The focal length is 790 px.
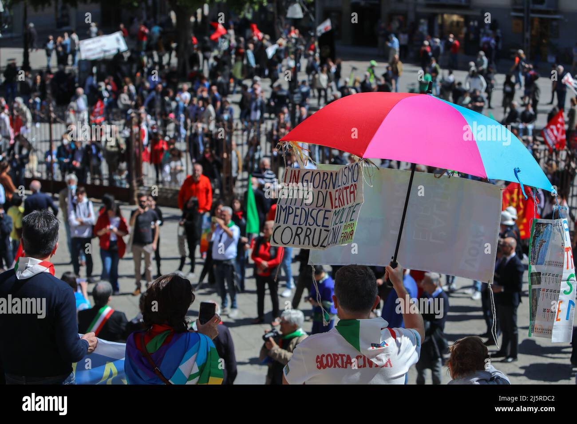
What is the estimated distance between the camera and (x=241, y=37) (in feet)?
113

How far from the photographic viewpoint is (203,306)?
528cm

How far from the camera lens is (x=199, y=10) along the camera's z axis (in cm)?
4403

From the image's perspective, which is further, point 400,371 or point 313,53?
point 313,53

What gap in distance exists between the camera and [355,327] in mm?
3682

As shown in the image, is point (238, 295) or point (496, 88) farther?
point (496, 88)

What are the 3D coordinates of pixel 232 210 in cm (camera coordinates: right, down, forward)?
(-89, -2, 1270)

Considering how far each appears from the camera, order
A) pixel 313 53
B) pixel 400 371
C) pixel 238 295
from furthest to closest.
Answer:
pixel 313 53 → pixel 238 295 → pixel 400 371

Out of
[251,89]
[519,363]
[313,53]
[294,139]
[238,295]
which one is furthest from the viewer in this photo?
[313,53]

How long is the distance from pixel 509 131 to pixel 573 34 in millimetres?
30469

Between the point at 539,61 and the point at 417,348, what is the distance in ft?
105

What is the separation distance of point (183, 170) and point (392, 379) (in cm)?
1424

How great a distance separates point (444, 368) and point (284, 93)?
663 inches

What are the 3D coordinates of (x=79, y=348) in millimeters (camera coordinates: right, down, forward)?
(-1039, 682, 3943)

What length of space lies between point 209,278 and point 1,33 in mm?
30505

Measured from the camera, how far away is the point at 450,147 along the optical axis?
14.7ft

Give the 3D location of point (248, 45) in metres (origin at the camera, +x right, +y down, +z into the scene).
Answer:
(-1.56, -6.48, 30.81)

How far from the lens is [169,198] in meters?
17.7

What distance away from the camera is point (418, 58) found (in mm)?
35250

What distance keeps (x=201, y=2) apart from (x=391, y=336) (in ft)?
89.2

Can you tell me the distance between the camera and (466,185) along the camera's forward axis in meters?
4.94

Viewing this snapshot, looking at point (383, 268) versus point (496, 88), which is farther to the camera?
point (496, 88)

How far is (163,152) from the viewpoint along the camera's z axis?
706 inches
